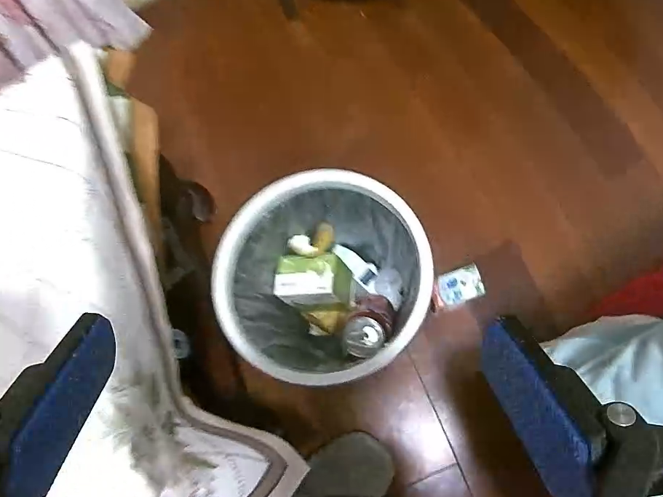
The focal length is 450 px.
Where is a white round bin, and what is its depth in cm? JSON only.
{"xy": [266, 331], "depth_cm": 53.6}
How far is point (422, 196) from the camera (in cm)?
77.5
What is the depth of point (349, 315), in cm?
59.3
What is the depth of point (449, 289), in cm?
68.2
